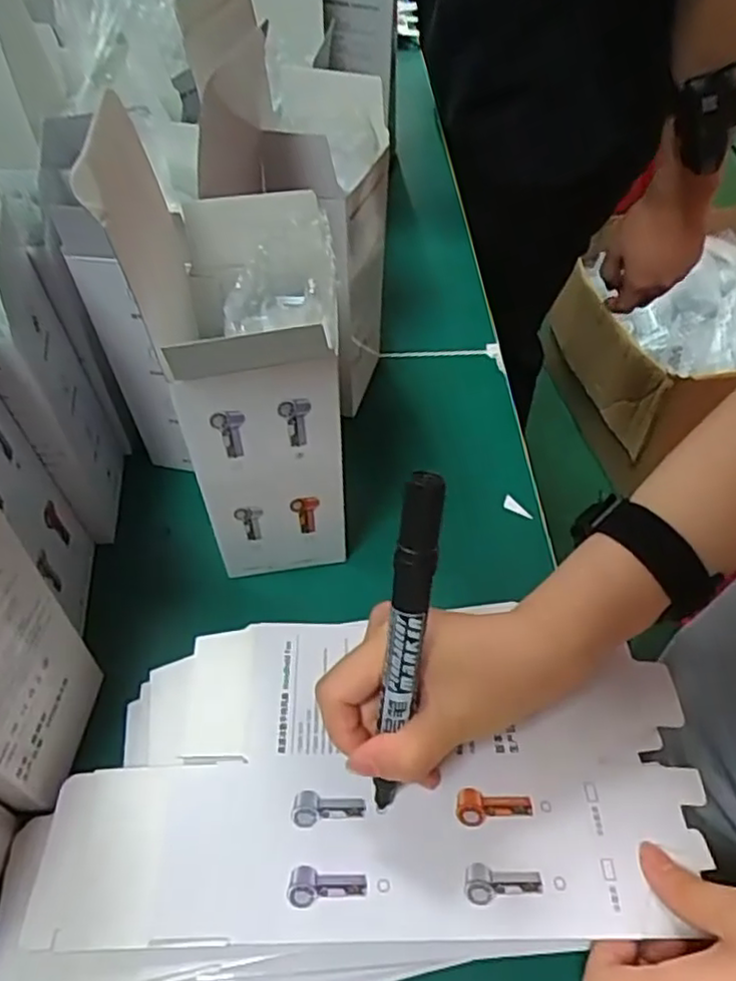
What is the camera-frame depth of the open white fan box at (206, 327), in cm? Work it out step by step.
Edges: (108, 91), (319, 567)
Physical span across the view ≈ 26.8 cm
Span in pixels = √((319 - 108)² + (567 - 91)²) = 521 px
Focal length ≈ 680 px
Depth = focal length · physical span / span in pixels = 680 · 26.8 / 521 = 35.0 cm
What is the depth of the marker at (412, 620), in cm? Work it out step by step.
Edges: (427, 472), (380, 811)
Physical span across the view ≈ 13.2 cm
Span in pixels = √((427 - 380)² + (811 - 472)²) = 342 px
Depth = focal length · physical span / span in pixels = 680 · 13.2 / 342 = 26.2 cm
